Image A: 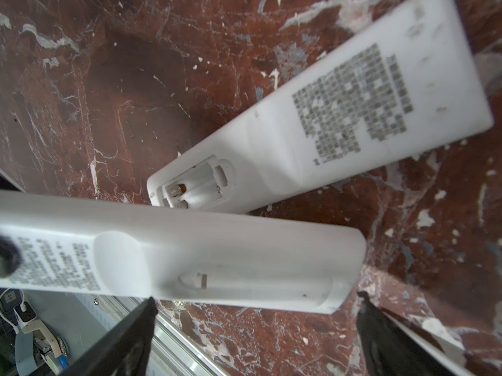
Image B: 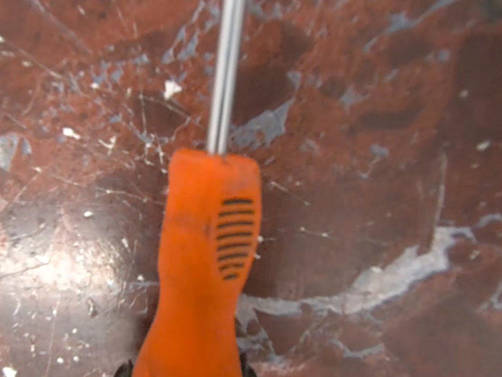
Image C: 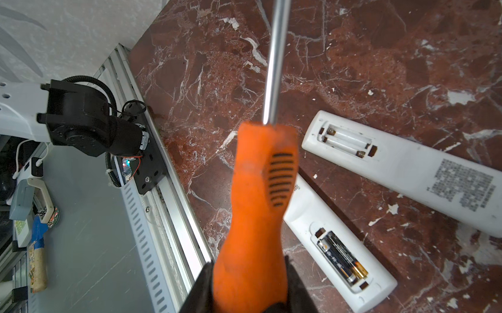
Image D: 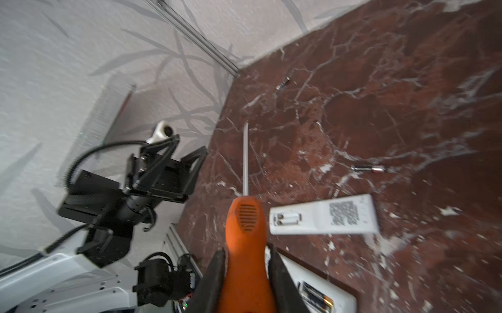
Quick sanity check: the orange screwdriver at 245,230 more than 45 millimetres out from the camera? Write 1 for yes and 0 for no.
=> 1
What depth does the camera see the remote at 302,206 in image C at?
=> around 231 millimetres
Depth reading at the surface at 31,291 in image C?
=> around 461 millimetres
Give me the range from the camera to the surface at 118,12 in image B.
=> around 70 millimetres
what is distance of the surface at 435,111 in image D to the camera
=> around 240 millimetres
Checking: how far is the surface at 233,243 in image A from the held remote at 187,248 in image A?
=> around 18 millimetres
